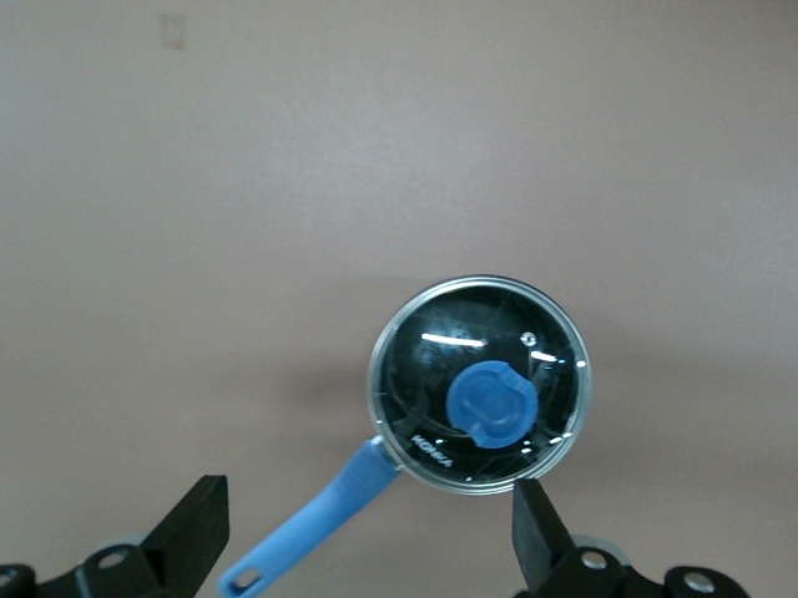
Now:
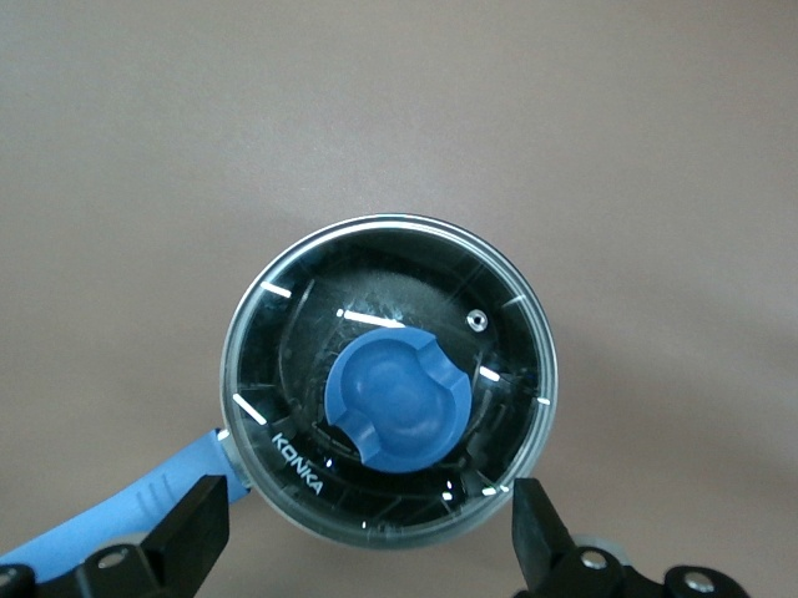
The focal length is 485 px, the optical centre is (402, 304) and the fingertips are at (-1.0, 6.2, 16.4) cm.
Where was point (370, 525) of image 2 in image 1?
[474, 478]
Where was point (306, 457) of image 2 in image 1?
[438, 447]
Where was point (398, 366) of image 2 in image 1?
[487, 384]
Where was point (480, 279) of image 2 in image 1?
[525, 309]
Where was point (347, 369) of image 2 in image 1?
[457, 393]
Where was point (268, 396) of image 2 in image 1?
[405, 415]
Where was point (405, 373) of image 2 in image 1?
[493, 387]
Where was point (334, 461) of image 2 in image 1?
[455, 445]
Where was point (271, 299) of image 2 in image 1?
[392, 353]
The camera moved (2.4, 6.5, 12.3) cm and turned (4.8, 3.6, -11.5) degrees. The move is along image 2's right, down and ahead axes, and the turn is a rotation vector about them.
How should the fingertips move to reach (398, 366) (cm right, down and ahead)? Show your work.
In image 1: (487, 384)
Lens distortion: small
Without the rotation = (487, 384) rotated by (-4.8, -3.6, 11.5) degrees = (436, 438)
Parallax in y = 438 - 366 = 72 px
Pixels from centre = 438 - 304 = 134 px
Depth = (focal length * move down - pixels from centre * move ahead) / parallax = (485 * 6.5 - 134 * 12.3) / 72 = (3152.5 - 1648.2) / 72 = 1504.3 / 72 = 20.9 cm
Right of the camera = (x - centre x) * depth / focal length = (398 - 402) * 20.9 / 485 = -0.2 cm
Down from the camera = (y - centre y) * depth / focal length = (366 - 304) * 20.9 / 485 = 2.7 cm
Offset = (right, down, depth) - fingertips = (-0.2, 2.7, 20.9) - (-1.0, 6.2, 16.4) = (0.8, -3.5, 4.5) cm
Would closing now pinch that exact spot? no
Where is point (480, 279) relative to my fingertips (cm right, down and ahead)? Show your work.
In image 1: (525, 309)
Lens distortion: small
Without the rotation = (525, 309) rotated by (-4.8, -3.6, 11.5) degrees = (486, 370)
Parallax in y = 370 - 279 = 91 px
Pixels from centre = 370 - 304 = 66 px
Depth = (focal length * move down - pixels from centre * move ahead) / parallax = (485 * 6.5 - 66 * 12.3) / 91 = (3152.5 - 811.8) / 91 = 2340.7 / 91 = 25.7 cm
Right of the camera = (x - centre x) * depth / focal length = (480 - 402) * 25.7 / 485 = 4.1 cm
Down from the camera = (y - centre y) * depth / focal length = (279 - 304) * 25.7 / 485 = -1.3 cm
Offset = (right, down, depth) - fingertips = (4.1, -1.3, 25.7) - (-1.0, 6.2, 16.4) = (5.1, -7.5, 9.3) cm
Would closing now pinch that exact spot? no
